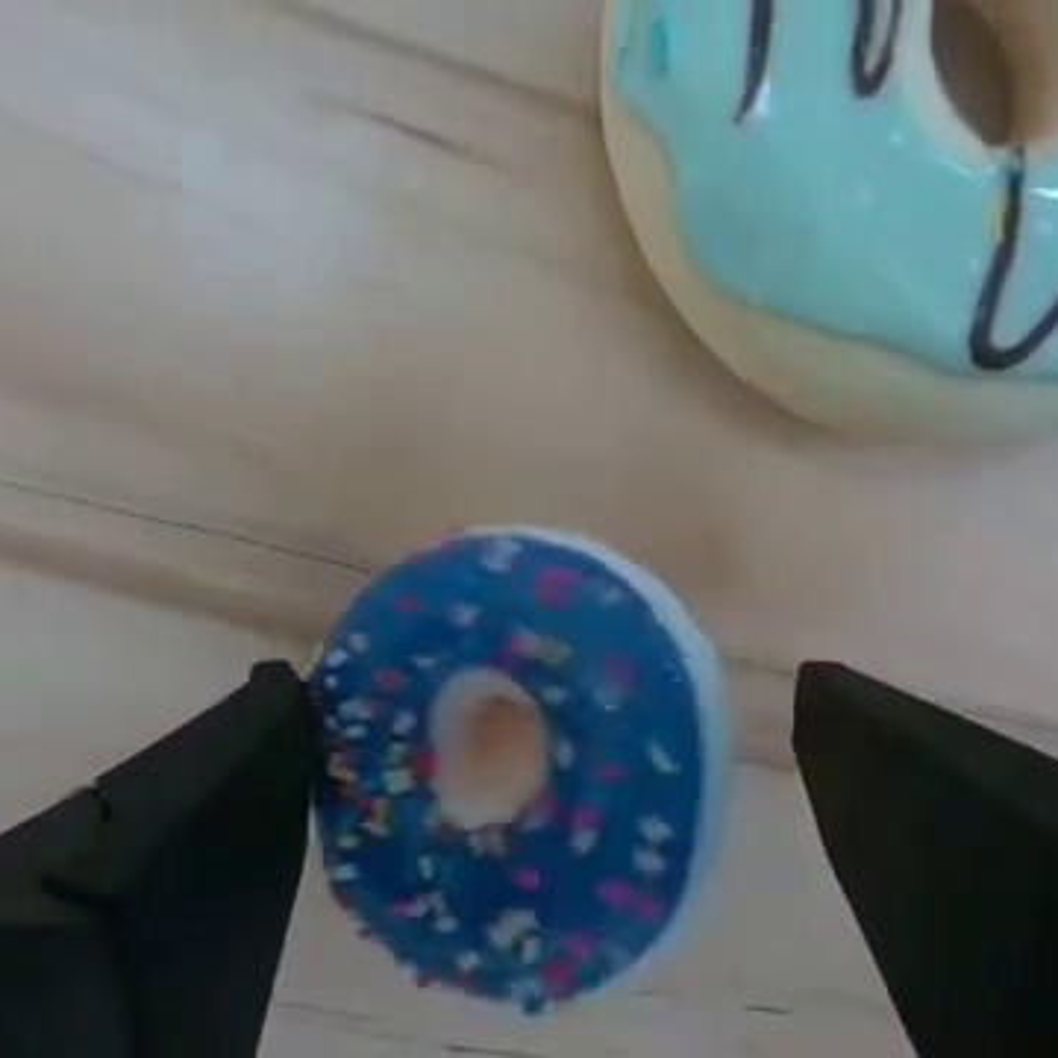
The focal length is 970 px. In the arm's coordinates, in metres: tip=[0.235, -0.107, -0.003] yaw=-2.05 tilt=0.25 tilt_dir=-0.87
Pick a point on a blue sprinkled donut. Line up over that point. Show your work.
Blue sprinkled donut: pixel (518, 906)
Spot straight below the gripper: (560, 703)
Error right in the picture ~ -0.007 m
Error up in the picture ~ -0.015 m
Picture right, in the arm's axes = (cos(yaw), sin(yaw)) = (cos(-2.05), sin(-2.05)) = (-0.461, -0.887)
Picture up, in the arm's axes = (-sin(yaw), cos(yaw)) = (0.887, -0.461)
Move = error right * picture right + error up * picture up = -0.007 * (-0.461, -0.887) + (-0.015) * (0.887, -0.461) = (-0.010, 0.013) m
Goal = tip + move = (0.235, -0.107) + (-0.010, 0.013) = (0.225, -0.094) m
Length of the move = sqrt((-0.010)**2 + 0.013**2) = 0.016 m
Lined up already (within 0.02 m)? 0.016 < 0.02, so yes
